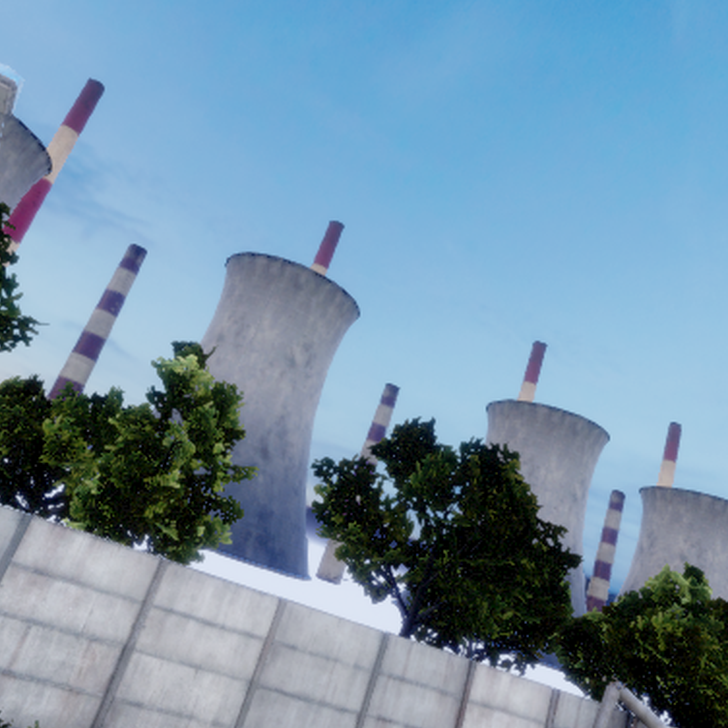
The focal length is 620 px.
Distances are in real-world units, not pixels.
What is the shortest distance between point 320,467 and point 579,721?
10.1 metres

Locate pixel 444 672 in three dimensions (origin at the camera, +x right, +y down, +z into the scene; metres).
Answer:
(2.03, 7.96, 16.18)

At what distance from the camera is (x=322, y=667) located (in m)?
14.6

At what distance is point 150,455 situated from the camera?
15465mm

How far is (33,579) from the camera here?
12062 mm

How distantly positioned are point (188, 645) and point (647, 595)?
34139mm

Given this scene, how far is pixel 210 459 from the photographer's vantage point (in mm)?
14906

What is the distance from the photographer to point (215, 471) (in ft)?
48.2

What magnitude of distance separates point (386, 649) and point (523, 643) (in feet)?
35.1

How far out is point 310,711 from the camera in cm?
1430

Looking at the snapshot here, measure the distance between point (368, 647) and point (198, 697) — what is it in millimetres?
4127

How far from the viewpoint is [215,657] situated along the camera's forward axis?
44.2 feet

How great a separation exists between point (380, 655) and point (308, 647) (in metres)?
1.90

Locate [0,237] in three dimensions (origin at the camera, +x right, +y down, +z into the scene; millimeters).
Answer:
(-10514, -3641, 17424)

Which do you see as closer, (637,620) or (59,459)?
(59,459)

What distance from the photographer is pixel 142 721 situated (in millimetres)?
12664

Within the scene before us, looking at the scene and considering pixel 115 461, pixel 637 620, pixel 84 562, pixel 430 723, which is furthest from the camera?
pixel 637 620

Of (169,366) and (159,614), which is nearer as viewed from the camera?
(159,614)

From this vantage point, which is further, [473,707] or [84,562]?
[473,707]

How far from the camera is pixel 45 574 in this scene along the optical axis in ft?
39.9

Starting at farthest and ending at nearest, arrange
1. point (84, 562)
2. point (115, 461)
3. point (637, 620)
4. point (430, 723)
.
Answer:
1. point (637, 620)
2. point (430, 723)
3. point (115, 461)
4. point (84, 562)

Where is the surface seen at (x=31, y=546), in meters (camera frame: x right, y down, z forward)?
(-6.61, 3.64, 12.11)

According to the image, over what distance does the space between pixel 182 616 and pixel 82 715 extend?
2.52m
